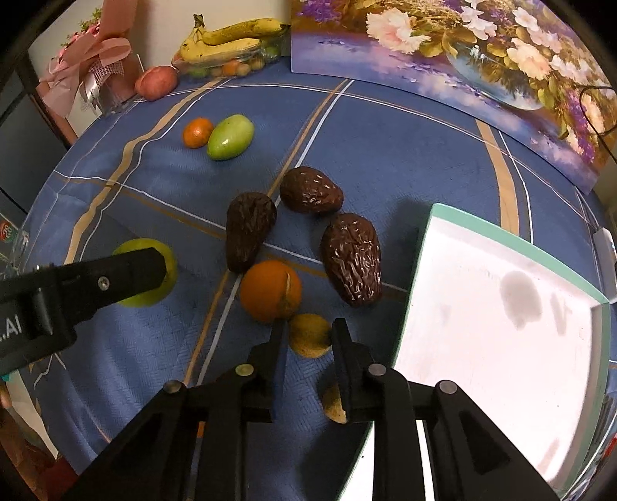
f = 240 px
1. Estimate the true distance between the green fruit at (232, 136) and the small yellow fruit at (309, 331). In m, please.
0.172
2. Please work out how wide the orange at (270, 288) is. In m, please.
0.034
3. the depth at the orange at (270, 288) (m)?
0.124
